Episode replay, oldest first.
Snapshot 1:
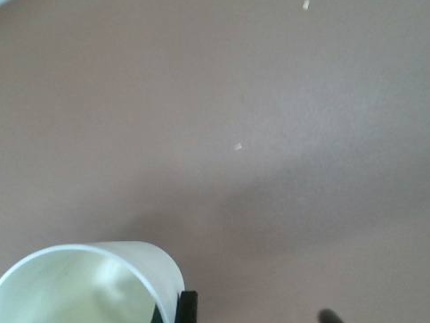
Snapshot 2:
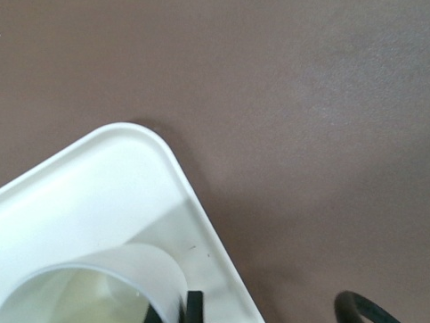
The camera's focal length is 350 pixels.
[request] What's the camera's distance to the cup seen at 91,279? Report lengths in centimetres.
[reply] It's 19.0 centimeters away.
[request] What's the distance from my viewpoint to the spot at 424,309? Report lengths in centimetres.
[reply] 19.3 centimeters from the camera.
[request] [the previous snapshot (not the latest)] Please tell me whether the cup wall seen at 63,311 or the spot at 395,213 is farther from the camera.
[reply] The spot at 395,213 is deeper.
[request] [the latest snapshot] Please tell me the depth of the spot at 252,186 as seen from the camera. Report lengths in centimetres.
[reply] Its depth is about 20.2 centimeters.
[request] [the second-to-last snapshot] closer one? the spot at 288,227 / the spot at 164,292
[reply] The spot at 164,292 is closer to the camera.
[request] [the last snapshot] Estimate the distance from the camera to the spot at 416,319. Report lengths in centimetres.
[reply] The camera is 19.3 centimeters from the spot at 416,319.
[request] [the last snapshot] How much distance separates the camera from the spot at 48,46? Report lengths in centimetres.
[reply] Around 21.2 centimeters.
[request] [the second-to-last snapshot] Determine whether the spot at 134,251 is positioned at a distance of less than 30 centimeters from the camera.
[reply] yes
